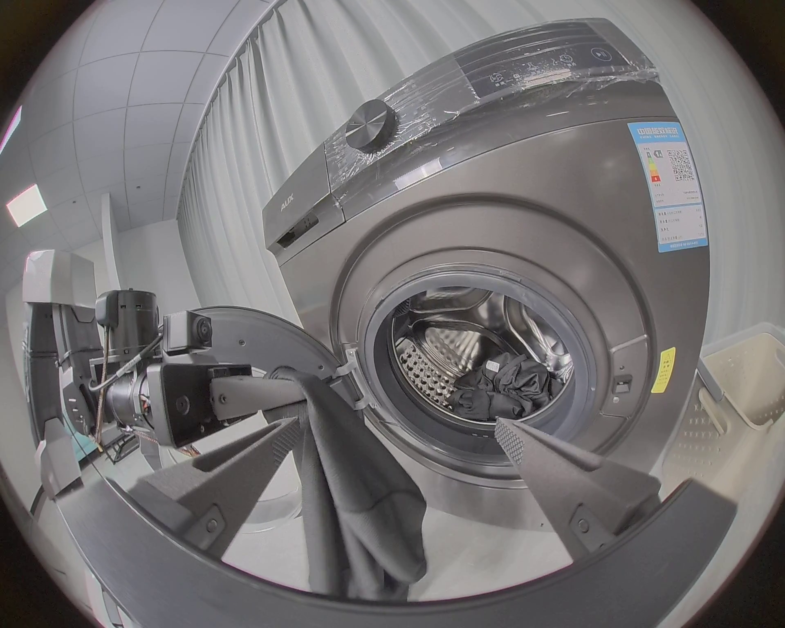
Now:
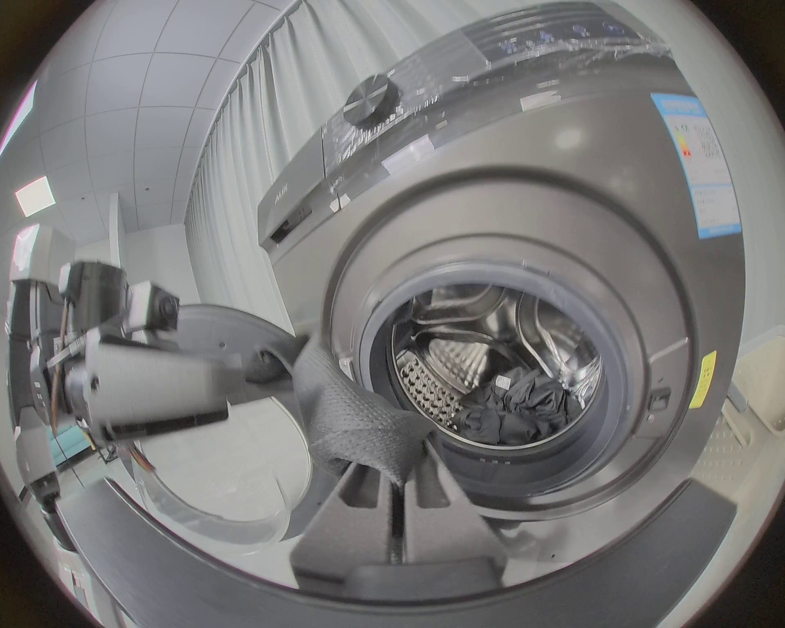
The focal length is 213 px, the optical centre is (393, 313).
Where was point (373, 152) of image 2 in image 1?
[374, 174]
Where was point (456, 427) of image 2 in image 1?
[451, 407]
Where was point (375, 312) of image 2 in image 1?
[377, 310]
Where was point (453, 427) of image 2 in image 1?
[448, 406]
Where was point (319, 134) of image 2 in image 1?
[321, 149]
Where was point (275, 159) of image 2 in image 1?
[268, 153]
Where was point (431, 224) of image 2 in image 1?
[425, 238]
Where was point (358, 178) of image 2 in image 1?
[361, 196]
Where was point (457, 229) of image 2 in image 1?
[446, 243]
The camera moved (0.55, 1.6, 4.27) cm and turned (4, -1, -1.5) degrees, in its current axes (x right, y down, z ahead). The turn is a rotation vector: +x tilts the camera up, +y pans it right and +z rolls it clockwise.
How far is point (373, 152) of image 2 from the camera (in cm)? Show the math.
Match in image 1: (374, 174)
Lens distortion: too large to triangulate
Depth: about 17.3 cm
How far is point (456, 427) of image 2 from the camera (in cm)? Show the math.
Match in image 1: (451, 407)
Lens distortion: too large to triangulate
Depth: about 38.4 cm
